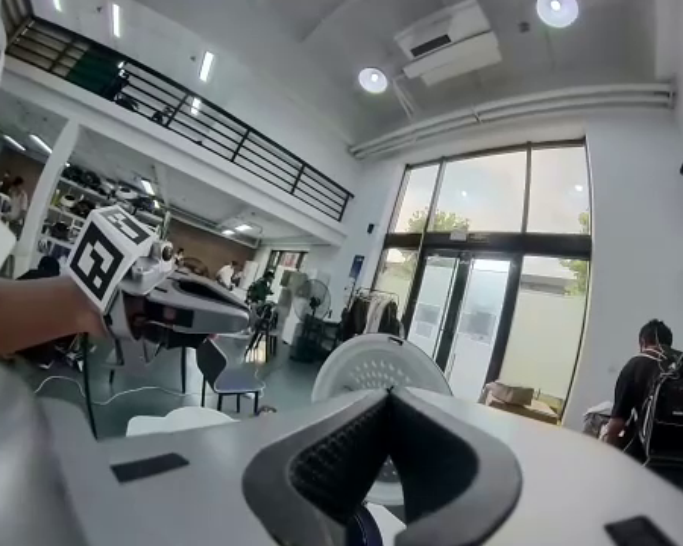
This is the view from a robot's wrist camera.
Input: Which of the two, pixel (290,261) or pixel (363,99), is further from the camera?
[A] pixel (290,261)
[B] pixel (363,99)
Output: A
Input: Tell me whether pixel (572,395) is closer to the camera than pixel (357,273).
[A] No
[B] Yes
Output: B
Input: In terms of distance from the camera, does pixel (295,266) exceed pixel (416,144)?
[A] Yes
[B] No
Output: A
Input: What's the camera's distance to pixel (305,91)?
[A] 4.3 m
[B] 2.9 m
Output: A
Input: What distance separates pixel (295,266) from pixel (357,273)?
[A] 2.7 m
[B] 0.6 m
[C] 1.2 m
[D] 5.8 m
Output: A
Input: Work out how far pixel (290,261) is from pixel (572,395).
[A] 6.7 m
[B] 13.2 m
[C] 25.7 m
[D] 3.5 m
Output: A
